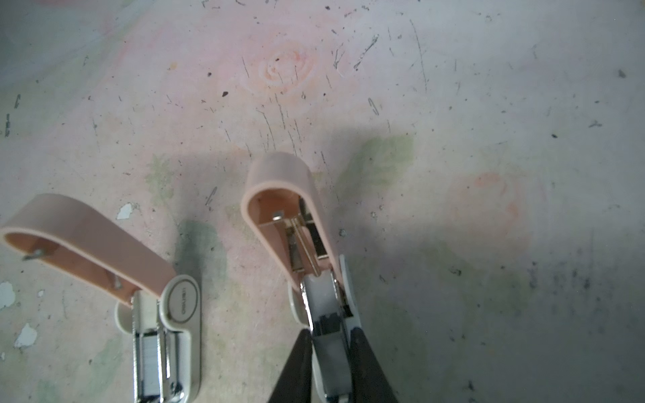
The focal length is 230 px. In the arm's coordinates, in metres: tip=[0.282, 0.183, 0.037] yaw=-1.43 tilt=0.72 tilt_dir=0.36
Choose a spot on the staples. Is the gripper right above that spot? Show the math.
Staples: at (331, 370)
Going straight down, the gripper lands at: (325, 340)
Gap right in the image ≈ 0.004 m
Gap up in the image ≈ -0.007 m
Image right, in the arm's axes = (cos(yaw), sin(yaw)) = (cos(-1.43), sin(-1.43)) = (0.140, -0.990)
Image up, in the arm's axes = (-sin(yaw), cos(yaw)) = (0.990, 0.140)
Move = gap right × image right + gap up × image up = 0.004 × (0.140, -0.990) + (-0.007) × (0.990, 0.140) = (-0.006, -0.005) m
New position = tip + move = (0.282, 0.183) + (-0.006, -0.005) = (0.276, 0.178) m
Distance to move = √((-0.006)² + (-0.005)²) = 0.008 m
Lined up (within 0.02 m)? 0.008 < 0.02, so yes
